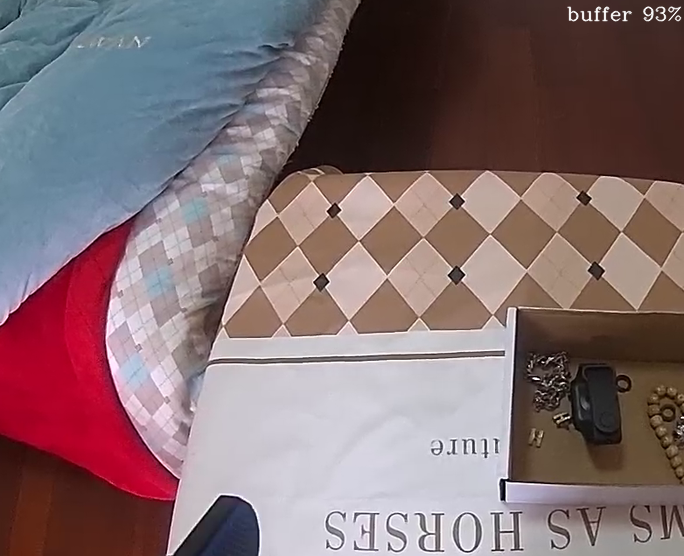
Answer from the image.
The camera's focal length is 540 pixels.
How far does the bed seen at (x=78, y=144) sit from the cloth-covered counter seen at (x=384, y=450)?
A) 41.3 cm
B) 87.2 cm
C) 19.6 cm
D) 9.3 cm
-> A
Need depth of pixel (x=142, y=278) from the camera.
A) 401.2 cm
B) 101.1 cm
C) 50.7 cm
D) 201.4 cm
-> C
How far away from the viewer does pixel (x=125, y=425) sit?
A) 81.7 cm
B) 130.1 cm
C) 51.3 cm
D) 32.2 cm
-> C
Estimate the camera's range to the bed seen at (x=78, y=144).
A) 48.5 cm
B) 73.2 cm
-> A
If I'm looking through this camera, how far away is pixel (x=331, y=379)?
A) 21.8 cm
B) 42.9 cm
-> B
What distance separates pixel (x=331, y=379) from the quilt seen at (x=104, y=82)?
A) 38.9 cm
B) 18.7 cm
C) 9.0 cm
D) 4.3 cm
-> A
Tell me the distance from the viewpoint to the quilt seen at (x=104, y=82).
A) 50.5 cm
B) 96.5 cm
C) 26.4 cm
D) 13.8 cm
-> A
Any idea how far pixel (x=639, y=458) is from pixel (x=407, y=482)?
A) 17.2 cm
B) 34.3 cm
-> A
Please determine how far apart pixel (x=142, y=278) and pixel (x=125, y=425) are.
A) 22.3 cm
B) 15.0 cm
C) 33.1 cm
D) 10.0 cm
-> B
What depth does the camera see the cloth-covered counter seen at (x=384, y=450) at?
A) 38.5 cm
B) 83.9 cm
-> A
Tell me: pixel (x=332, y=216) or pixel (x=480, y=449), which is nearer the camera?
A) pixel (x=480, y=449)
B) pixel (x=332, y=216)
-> A
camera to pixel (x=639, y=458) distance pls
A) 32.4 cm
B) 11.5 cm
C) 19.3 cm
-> A
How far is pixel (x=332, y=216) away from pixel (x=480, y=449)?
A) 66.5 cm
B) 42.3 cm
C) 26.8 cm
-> C
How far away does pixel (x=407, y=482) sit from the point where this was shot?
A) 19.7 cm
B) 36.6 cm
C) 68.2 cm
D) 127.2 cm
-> B
